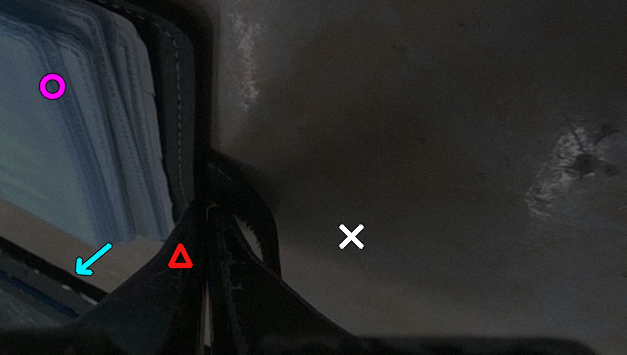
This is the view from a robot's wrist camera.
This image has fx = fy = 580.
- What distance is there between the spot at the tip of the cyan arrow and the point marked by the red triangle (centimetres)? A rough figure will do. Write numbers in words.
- twenty-one centimetres
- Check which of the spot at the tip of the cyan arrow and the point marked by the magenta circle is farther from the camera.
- the spot at the tip of the cyan arrow
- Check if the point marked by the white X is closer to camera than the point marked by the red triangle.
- no
